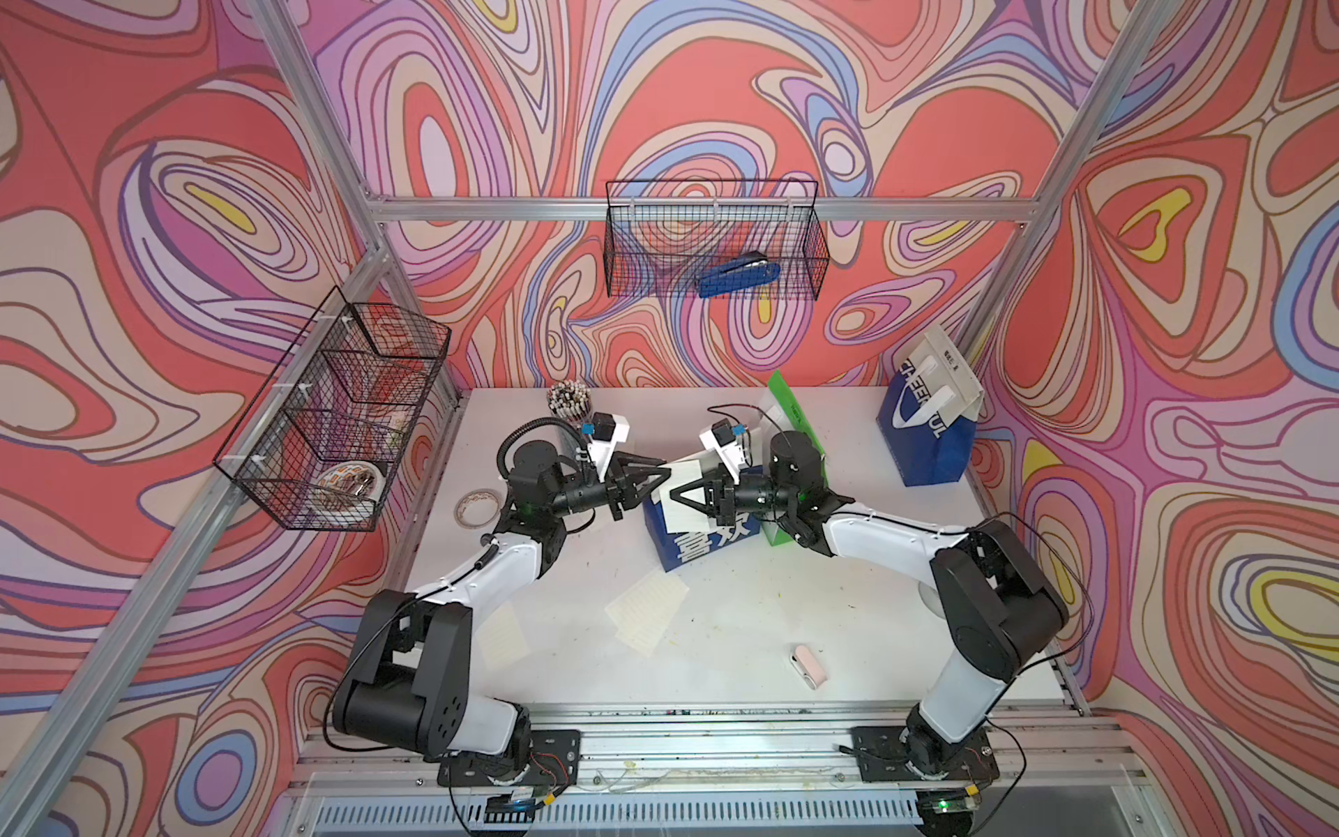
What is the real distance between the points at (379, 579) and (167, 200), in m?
0.669
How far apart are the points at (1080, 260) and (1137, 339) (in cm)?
18.3
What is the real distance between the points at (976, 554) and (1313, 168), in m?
0.525
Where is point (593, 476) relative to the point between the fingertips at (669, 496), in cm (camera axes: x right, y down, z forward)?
-10.9, -3.7, -6.4
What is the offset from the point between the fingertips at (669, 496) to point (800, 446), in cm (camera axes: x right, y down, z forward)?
18.0, -7.9, -9.6
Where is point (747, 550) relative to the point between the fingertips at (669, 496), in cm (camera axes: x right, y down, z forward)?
14.1, 11.5, 14.7
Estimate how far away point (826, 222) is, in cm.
96.0
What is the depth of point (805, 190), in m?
0.918
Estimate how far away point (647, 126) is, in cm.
83.7
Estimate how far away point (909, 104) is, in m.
0.811
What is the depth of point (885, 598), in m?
0.908
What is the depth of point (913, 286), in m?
1.052
